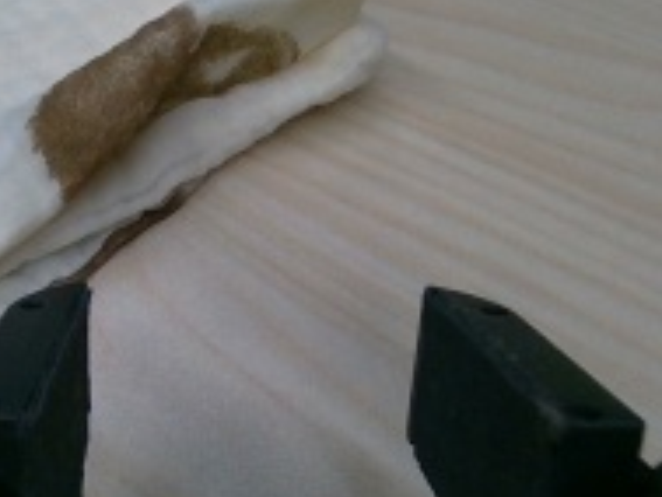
Q: Depth to the brown stain seen at [138, 78], please. Answer in mm. Roughly is fine.
A: I'd estimate 134 millimeters.
Q: please estimate depth for pixel [61, 36]
Answer in mm. Roughly is fine.
A: 164 millimeters, roughly.
Q: Looking at this photo, what's the depth of pixel [495, 425] (mm)? Roughly is fine.
A: Estimated at 81 millimeters.
Q: Are the camera and pixel [264, 442] more than 200 millimeters apart? Return a boolean.
A: false
